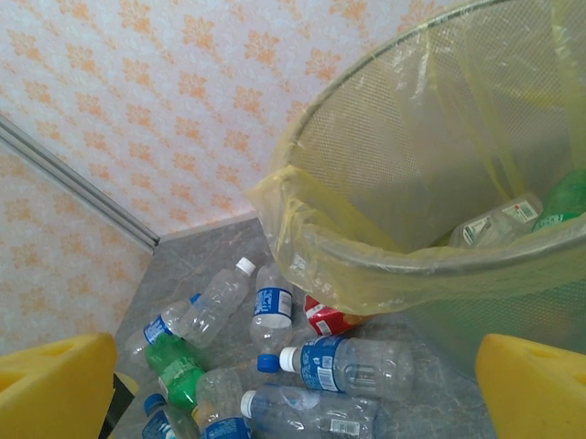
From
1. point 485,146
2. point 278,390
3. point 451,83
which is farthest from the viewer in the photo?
point 278,390

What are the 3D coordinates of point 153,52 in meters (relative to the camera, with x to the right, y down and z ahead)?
(-0.226, -0.259, 0.560)

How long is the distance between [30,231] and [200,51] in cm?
53.5

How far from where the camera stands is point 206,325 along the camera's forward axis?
59.7cm

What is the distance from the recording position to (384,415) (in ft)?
1.30

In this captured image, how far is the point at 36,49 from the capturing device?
0.59m

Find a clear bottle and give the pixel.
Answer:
(499, 220)

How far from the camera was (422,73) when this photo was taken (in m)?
0.34

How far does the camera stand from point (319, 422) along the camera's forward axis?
38.1 centimetres

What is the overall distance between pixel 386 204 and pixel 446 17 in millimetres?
186

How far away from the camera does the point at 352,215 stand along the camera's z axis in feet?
1.10

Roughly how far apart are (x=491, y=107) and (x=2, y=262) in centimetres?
85.8

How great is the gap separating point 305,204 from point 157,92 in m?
0.49

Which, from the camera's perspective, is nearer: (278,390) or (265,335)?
(278,390)

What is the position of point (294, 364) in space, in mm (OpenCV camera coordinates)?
(-3, 186, 448)

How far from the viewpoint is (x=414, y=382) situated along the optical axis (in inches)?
16.04

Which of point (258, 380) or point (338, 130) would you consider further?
point (258, 380)

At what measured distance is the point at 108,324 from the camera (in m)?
0.84
